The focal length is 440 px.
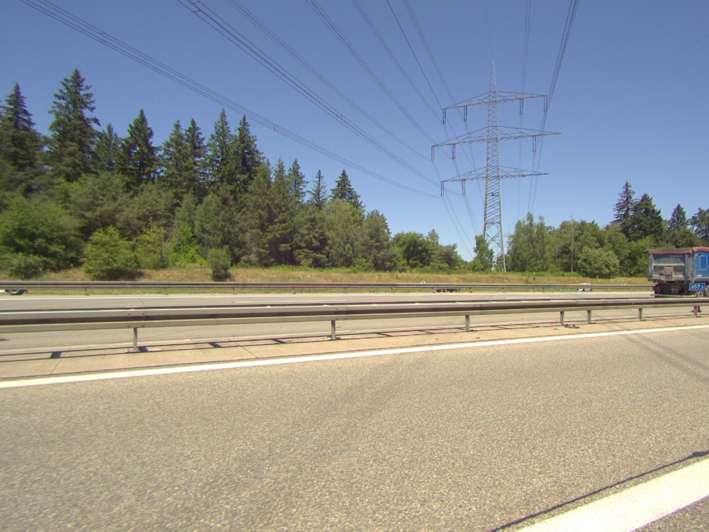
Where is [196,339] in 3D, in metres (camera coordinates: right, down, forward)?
(-3.44, 1.54, 9.43)

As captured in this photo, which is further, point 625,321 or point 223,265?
point 223,265

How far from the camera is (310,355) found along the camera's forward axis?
25.2 ft

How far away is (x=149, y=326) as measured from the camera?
7515 mm

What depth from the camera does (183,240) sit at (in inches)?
2716

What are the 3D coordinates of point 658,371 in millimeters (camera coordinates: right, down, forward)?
(4812, 1612, 7048)

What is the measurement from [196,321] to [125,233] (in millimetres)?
69551

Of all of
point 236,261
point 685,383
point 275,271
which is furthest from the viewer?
point 236,261

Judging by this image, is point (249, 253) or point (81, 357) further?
point (249, 253)

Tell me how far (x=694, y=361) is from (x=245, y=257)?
75130mm

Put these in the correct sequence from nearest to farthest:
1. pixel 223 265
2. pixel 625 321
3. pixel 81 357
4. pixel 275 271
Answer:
pixel 81 357 → pixel 625 321 → pixel 223 265 → pixel 275 271

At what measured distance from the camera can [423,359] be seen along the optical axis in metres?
7.53

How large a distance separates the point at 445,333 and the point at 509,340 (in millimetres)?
1528

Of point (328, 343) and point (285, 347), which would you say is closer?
point (285, 347)

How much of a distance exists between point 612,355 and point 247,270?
61.1 metres

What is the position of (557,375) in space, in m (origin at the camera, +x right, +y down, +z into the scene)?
(3.08, 1.59, 6.71)

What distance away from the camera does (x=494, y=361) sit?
752 centimetres

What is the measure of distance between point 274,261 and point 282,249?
8.98 feet

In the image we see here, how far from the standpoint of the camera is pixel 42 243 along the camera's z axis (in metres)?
52.6

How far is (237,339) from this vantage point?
9557 mm

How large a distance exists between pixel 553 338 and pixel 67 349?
1027cm

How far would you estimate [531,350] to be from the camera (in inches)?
344

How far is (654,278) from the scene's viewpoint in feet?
87.9
